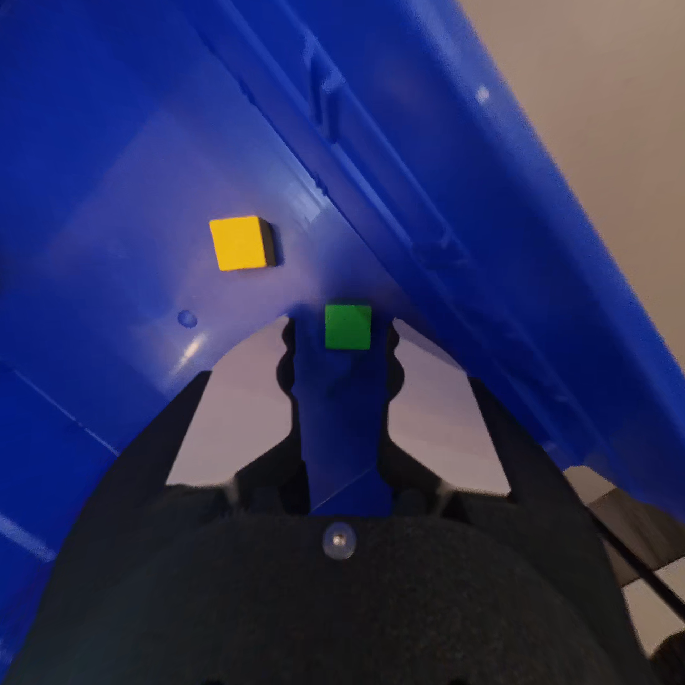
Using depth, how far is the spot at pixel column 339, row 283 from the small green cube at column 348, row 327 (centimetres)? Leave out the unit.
2.7
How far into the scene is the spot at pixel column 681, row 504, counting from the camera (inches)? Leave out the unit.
2.7
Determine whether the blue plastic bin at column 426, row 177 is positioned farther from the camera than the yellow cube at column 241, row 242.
No
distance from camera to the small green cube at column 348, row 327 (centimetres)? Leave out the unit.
12.7
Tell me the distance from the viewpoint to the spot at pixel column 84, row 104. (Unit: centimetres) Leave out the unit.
12.2
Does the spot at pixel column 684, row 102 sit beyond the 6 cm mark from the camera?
Yes
